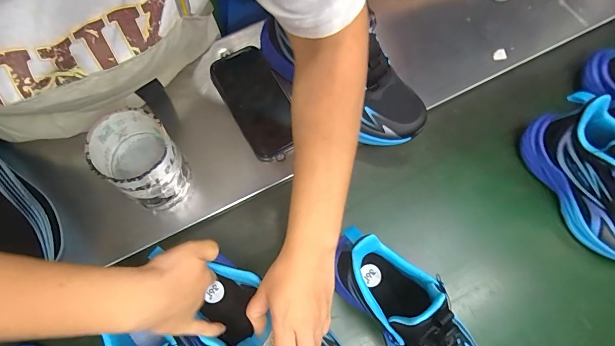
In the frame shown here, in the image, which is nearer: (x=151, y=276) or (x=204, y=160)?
(x=151, y=276)

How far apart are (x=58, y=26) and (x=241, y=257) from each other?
0.326 metres

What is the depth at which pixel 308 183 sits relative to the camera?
326mm

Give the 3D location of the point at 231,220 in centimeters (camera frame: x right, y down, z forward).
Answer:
(-10.1, 6.4, 46.8)

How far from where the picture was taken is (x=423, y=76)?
1.862 ft

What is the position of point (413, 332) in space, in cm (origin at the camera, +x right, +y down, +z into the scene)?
(10.5, 16.1, 36.9)

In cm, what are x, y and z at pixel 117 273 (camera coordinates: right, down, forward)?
(-14.3, 7.6, 25.7)

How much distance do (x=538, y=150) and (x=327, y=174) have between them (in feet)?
1.168

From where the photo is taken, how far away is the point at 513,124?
57.1 centimetres

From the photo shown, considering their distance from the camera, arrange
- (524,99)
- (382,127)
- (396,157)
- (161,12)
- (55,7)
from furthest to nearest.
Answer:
(524,99), (396,157), (382,127), (161,12), (55,7)

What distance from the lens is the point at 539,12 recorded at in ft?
2.026

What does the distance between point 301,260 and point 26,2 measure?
0.267 meters

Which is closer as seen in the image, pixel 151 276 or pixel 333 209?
pixel 151 276

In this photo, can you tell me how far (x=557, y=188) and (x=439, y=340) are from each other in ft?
1.005

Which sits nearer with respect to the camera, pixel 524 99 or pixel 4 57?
pixel 4 57

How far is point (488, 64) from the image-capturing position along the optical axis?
0.575 metres

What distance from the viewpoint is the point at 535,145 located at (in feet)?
1.735

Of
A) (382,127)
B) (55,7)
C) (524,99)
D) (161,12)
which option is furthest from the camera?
(524,99)

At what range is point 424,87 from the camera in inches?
22.04

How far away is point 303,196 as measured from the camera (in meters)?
0.329

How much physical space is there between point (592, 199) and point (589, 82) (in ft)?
0.594

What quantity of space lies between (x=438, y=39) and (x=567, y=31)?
202 millimetres

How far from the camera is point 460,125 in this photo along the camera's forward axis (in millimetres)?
555
